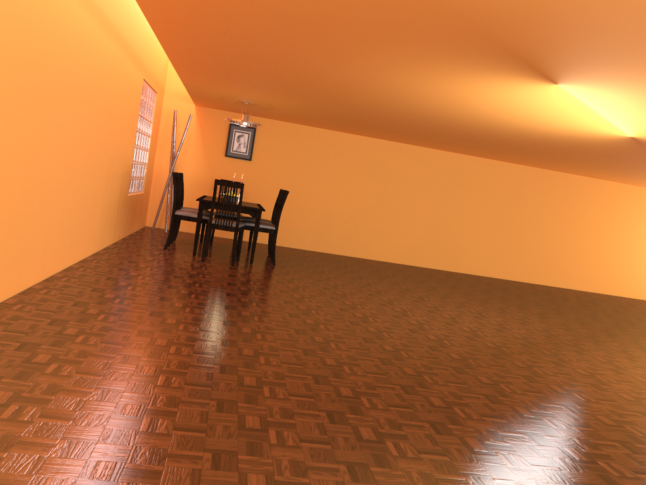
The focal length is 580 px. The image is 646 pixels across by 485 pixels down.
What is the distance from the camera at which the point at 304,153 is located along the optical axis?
8104mm

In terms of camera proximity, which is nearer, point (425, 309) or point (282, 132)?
point (425, 309)

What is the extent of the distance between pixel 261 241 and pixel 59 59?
194 inches

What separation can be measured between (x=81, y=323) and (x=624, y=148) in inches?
198

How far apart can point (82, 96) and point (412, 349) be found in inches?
109

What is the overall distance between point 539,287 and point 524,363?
510 cm

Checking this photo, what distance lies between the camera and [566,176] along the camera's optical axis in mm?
8715

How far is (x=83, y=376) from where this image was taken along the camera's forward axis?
2.22 m

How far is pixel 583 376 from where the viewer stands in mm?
3525

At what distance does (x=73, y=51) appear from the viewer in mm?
3613

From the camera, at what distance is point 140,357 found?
2.54 m

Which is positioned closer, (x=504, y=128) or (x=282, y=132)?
(x=504, y=128)

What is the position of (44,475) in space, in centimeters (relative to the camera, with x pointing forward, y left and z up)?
(150, 72, -60)

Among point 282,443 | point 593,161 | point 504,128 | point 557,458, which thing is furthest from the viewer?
point 593,161

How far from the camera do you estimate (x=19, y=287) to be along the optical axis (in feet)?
10.8

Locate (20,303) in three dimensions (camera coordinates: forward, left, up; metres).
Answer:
(3.08, 1.61, -0.32)

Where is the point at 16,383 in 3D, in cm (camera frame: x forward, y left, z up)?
(205, 108, -50)

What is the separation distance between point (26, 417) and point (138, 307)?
5.32ft

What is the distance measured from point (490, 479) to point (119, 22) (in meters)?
4.37

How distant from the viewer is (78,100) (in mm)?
3880

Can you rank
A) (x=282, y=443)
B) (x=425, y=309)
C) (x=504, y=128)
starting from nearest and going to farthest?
(x=282, y=443), (x=425, y=309), (x=504, y=128)

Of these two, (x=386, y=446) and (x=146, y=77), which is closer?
(x=386, y=446)

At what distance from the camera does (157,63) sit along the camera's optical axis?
686 cm
